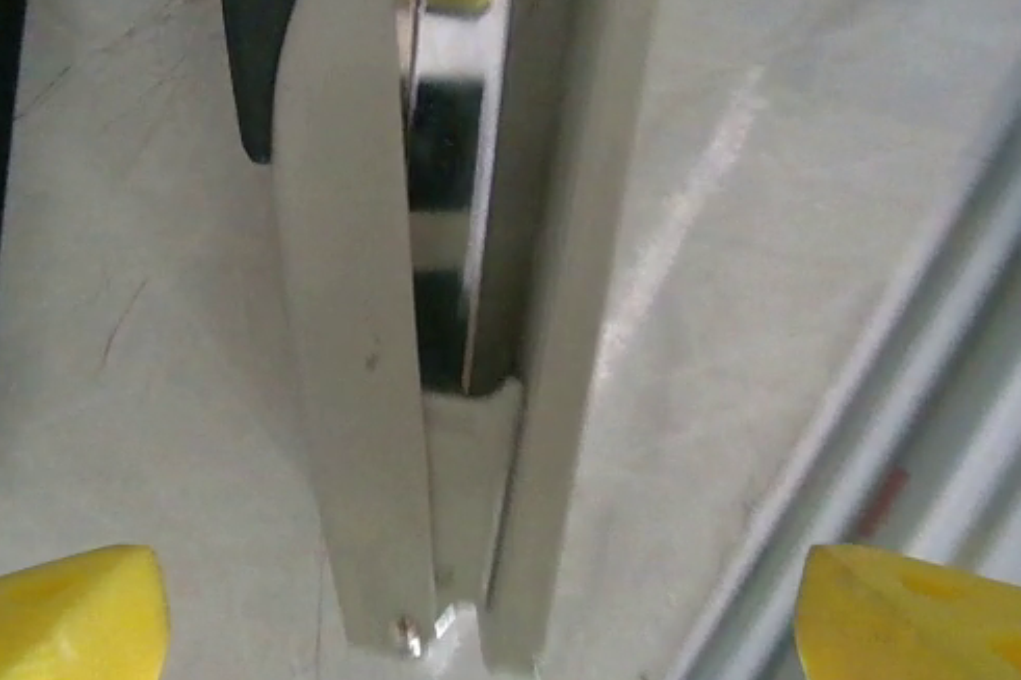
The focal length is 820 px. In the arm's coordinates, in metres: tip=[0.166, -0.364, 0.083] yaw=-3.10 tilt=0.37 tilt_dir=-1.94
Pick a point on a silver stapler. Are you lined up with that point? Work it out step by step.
Silver stapler: pixel (352, 300)
Spot straight below the gripper: (440, 466)
Error right in the image ≈ -0.014 m
Error up in the image ≈ 0.029 m
Image right, in the arm's axes = (cos(yaw), sin(yaw)) = (cos(-3.10), sin(-3.10)) = (-0.999, -0.042)
Image up, in the arm's axes = (-sin(yaw), cos(yaw)) = (0.042, -0.999)
Move = error right × image right + error up × image up = -0.014 × (-0.999, -0.042) + 0.029 × (0.042, -0.999) = (0.015, -0.028) m
Target = tip + move = (0.166, -0.364) + (0.015, -0.028) = (0.181, -0.392) m
Length of the move = √(0.015² + (-0.028)²) = 0.032 m
Lined up (within 0.02 m)? 0.032 ≥ 0.02, so no
